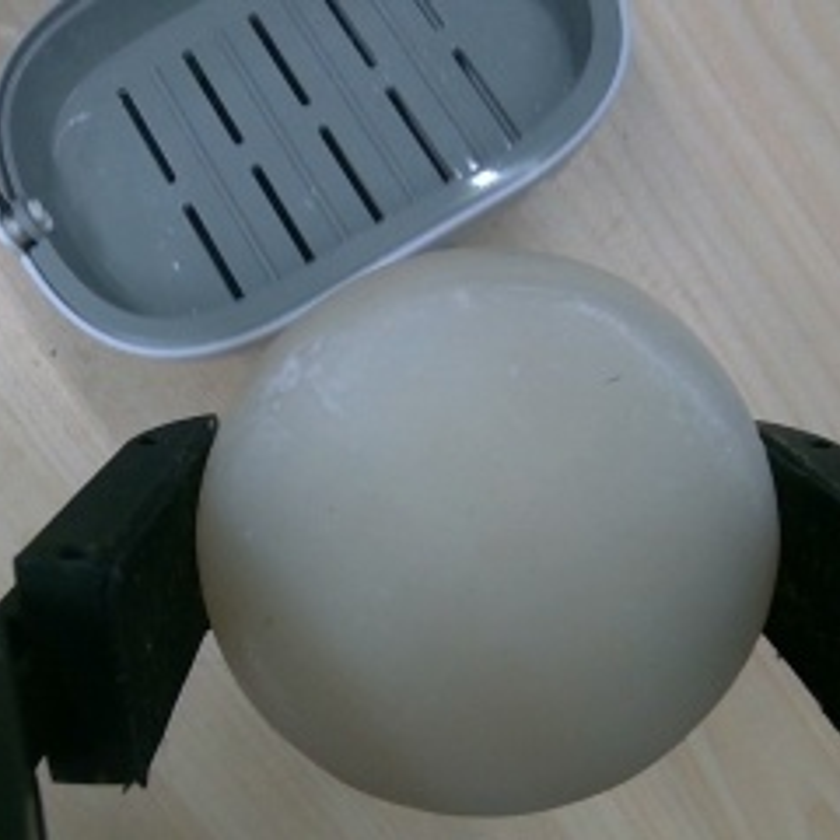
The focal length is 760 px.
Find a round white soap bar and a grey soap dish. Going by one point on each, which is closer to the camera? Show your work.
Round white soap bar: at (488, 537), depth ≈ 7.7 cm
Grey soap dish: at (232, 148), depth ≈ 16.6 cm
Comparison: 7.7 < 16.6
Closer to the camera: round white soap bar
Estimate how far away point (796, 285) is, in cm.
20.9
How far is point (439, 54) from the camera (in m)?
0.170
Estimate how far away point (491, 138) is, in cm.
17.3
